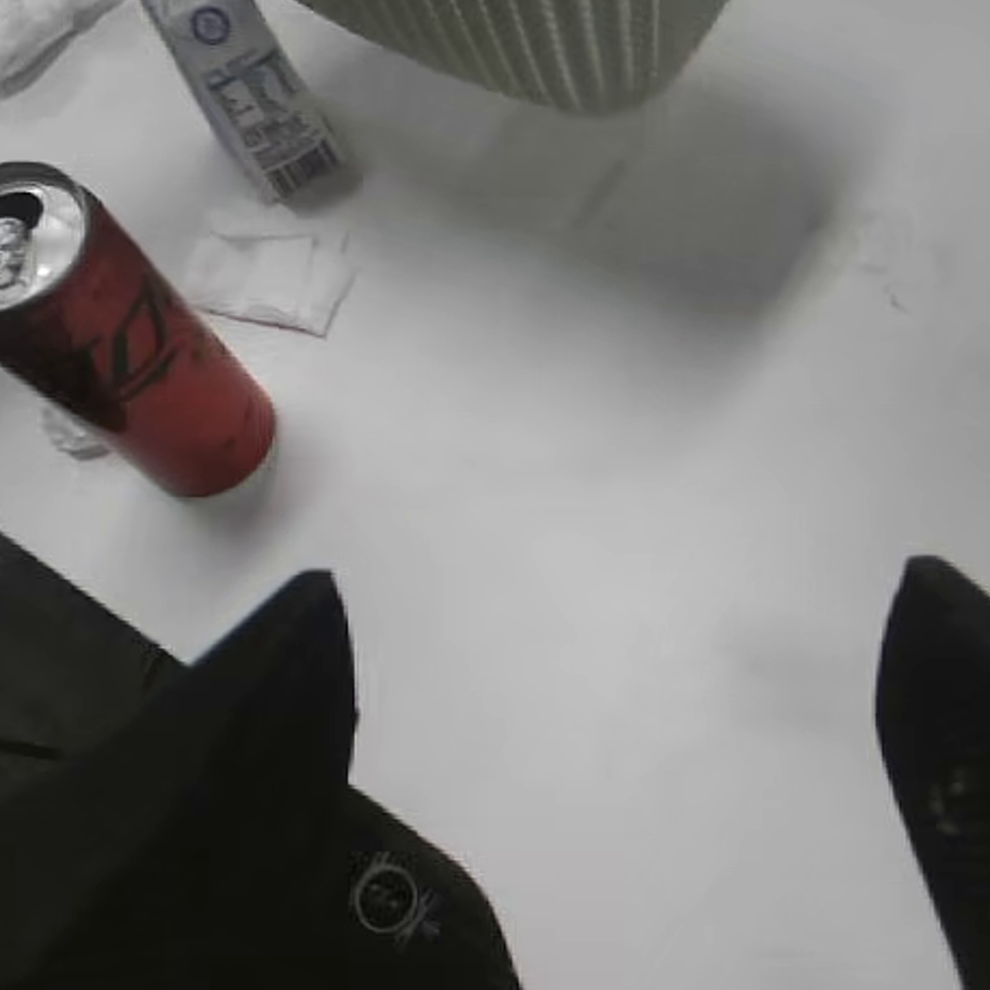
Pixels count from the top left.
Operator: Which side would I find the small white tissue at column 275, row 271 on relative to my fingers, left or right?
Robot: left
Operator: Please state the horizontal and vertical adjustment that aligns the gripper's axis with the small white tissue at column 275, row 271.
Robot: 0.142 m left, then 0.054 m down
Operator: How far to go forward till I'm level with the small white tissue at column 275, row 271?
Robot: 0.352 m
